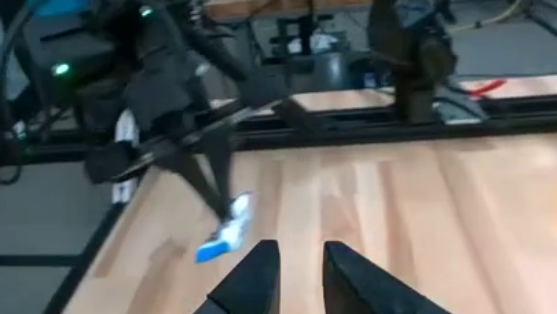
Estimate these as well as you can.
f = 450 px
At what distance from the camera does the point at (388, 182) appear? In inches, please.
Answer:
approx. 20.4 inches
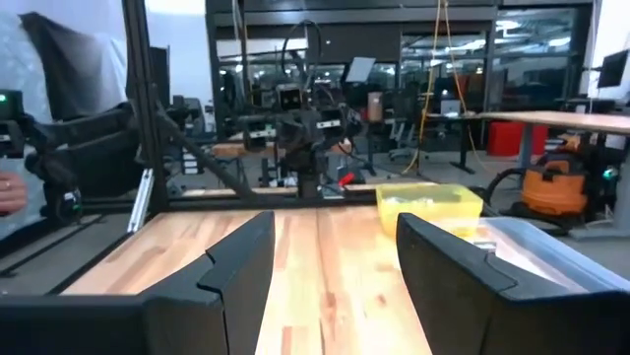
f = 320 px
At what distance from the camera does the point at (83, 286) appear? In inches, please.
Answer:
approx. 18.1 inches
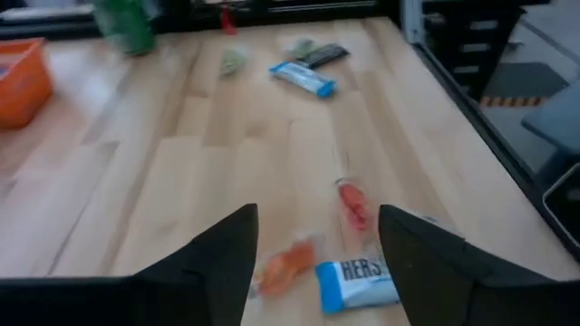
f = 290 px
At what distance from the camera does the point at (89, 139) appear? In inches, please.
Answer:
approx. 12.2 inches
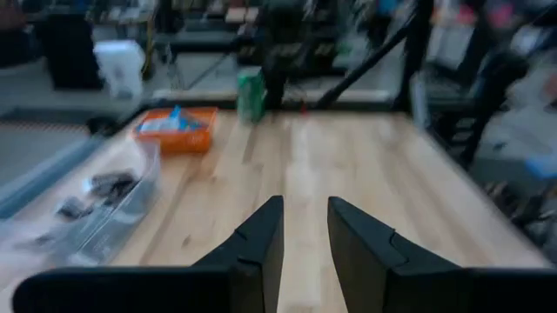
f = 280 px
At what distance from the camera does the point at (486, 97) appear? In inches, please.
Answer:
approx. 29.3 inches
